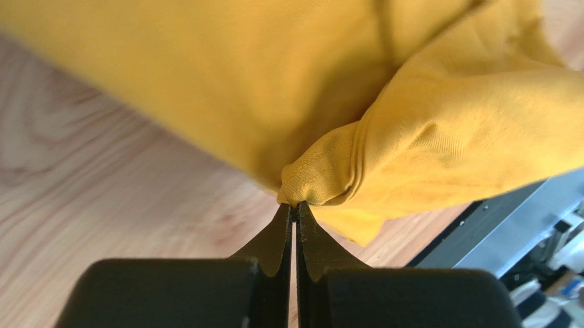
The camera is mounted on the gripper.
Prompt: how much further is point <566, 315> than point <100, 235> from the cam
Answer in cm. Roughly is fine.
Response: 79 centimetres

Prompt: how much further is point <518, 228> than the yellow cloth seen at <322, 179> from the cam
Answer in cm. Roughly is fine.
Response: 41 centimetres

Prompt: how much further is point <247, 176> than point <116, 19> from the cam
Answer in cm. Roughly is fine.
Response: 7 centimetres

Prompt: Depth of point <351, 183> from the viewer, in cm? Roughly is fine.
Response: 13 centimetres

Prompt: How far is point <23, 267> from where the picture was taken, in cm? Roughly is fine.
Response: 13 centimetres

